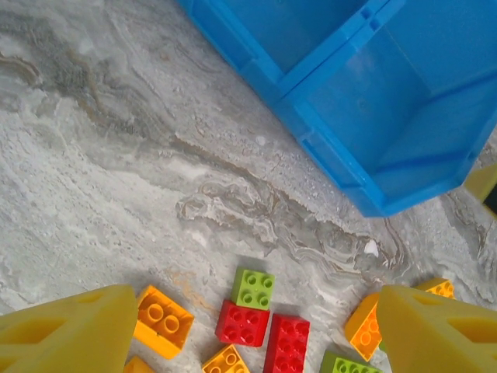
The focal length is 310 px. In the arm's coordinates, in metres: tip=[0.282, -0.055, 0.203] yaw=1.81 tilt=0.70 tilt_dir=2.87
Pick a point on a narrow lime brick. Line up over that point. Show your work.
Narrow lime brick: pixel (252, 287)
Spot straight below the gripper: (173, 257)
Error right in the picture: about 0.069 m
Error up in the picture: about -0.026 m
Picture right, in the arm's axes = (cos(yaw), sin(yaw)) = (cos(1.81), sin(1.81)) = (-0.237, 0.972)
Picture up, in the arm's axes = (-sin(yaw), cos(yaw)) = (-0.972, -0.237)
Move = error right * picture right + error up * picture up = 0.069 * (-0.237, 0.972) + (-0.026) * (-0.972, -0.237) = (0.009, 0.073) m
Target = tip + move = (0.282, -0.055) + (0.009, 0.073) = (0.291, 0.018) m
Distance to move = sqrt(0.009^2 + 0.073^2) = 0.074 m
Lined up before the move (within 0.02 m)? 0.074 >= 0.02, so no
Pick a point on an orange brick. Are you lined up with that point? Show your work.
Orange brick: pixel (165, 322)
Spot straight below the gripper: (173, 257)
Error right in the picture: about -0.008 m
Error up in the picture: about -0.047 m
Picture right, in the arm's axes = (cos(yaw), sin(yaw)) = (cos(1.81), sin(1.81)) = (-0.237, 0.972)
Picture up, in the arm's axes = (-sin(yaw), cos(yaw)) = (-0.972, -0.237)
Move = error right * picture right + error up * picture up = -0.008 * (-0.237, 0.972) + (-0.047) * (-0.972, -0.237) = (0.048, 0.003) m
Target = tip + move = (0.282, -0.055) + (0.048, 0.003) = (0.330, -0.052) m
Distance to move = sqrt(0.048^2 + 0.003^2) = 0.048 m
Lined up (within 0.02 m)? 0.048 >= 0.02, so no
